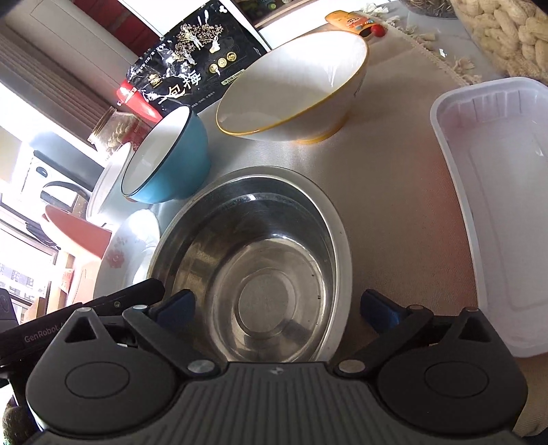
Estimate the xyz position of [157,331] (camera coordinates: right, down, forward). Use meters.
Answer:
(-0.038, 0.032, 0.069)

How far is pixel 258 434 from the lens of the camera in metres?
0.036

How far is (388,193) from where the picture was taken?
0.173 metres

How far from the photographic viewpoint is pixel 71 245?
663 mm

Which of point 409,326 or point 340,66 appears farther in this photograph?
point 340,66

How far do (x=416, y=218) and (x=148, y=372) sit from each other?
16.9cm

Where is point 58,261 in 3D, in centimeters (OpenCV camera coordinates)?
(-238.3, 33.5, 201.1)

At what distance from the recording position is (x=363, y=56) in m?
0.155

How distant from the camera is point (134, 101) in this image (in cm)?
99.6

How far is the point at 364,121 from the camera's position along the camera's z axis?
0.695 ft

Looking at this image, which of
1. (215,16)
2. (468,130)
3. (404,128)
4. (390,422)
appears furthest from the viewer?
(215,16)

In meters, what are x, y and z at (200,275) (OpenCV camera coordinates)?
(-0.059, 0.034, 0.189)

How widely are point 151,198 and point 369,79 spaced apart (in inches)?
11.17

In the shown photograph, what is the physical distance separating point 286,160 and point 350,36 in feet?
0.458

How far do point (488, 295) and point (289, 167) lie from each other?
0.198 metres

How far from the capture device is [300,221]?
0.505 feet

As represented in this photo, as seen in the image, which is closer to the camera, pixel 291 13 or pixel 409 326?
pixel 409 326

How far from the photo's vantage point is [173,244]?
180mm

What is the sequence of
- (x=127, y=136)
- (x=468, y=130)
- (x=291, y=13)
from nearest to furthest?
(x=468, y=130)
(x=127, y=136)
(x=291, y=13)

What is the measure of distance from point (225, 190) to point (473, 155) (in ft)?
0.601

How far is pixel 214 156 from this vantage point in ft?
1.074

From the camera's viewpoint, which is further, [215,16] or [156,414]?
[215,16]

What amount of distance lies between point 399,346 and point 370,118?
207mm
